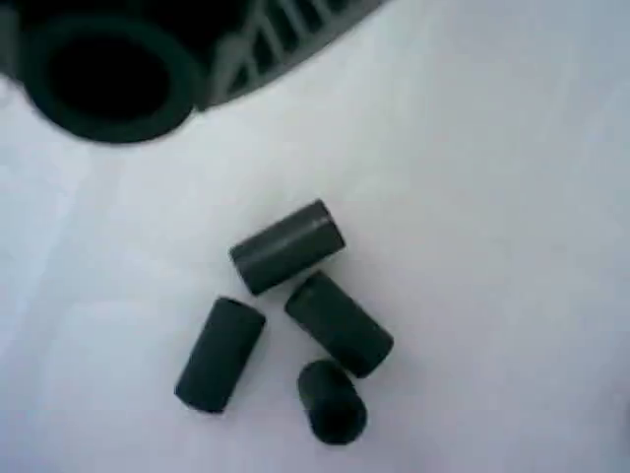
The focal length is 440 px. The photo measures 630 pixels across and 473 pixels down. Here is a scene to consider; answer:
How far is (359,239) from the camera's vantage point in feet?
1.099

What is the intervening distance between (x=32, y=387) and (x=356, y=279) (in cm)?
23.5

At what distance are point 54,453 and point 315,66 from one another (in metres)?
0.333

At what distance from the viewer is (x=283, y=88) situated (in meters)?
0.349

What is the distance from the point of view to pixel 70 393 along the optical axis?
30.3 cm

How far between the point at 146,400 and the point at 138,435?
0.022m

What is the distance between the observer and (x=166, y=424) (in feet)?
0.994

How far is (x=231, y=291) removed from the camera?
321 mm

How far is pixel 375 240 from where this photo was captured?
336 millimetres

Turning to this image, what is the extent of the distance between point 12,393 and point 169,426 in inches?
4.30

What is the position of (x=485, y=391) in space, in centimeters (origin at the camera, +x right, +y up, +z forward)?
(11.5, -11.1, 32.1)

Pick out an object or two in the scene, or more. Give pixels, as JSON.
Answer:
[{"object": "sleeve", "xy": [103, 84]}]

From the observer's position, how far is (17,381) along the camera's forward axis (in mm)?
302

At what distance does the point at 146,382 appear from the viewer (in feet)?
1.006

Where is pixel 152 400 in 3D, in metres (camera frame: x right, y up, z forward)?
(-0.119, -0.112, 0.305)
